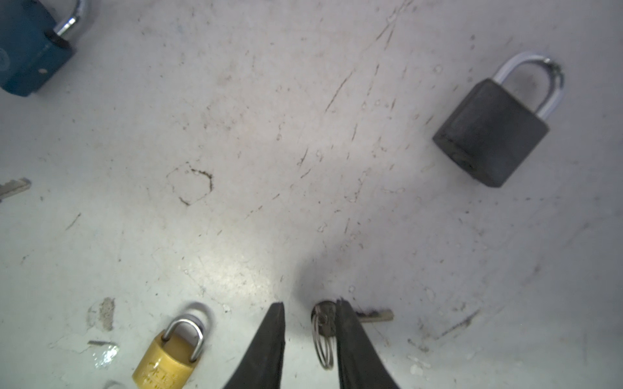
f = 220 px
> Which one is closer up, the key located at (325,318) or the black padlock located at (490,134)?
The black padlock.
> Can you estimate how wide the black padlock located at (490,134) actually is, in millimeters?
Approx. 33 millimeters.
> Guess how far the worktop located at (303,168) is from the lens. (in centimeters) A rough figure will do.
Approx. 11 centimeters.
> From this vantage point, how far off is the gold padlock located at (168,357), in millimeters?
Approx. 107 millimeters.
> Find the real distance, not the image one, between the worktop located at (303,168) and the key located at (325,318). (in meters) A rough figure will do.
Approx. 0.07 meters.
